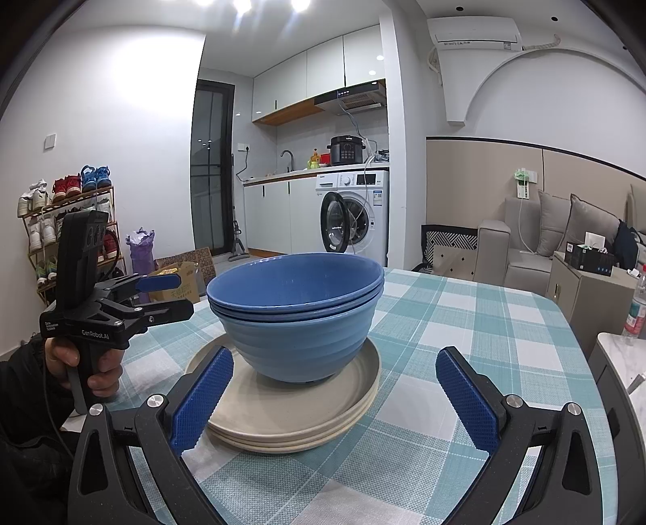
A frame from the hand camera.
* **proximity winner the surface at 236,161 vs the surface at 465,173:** the surface at 465,173
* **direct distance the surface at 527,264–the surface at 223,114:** 10.4 feet
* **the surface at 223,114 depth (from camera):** 7.1 feet
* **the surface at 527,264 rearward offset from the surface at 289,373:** 2.8 feet
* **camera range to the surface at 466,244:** 6.1 feet
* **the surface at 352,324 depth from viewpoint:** 0.6 feet
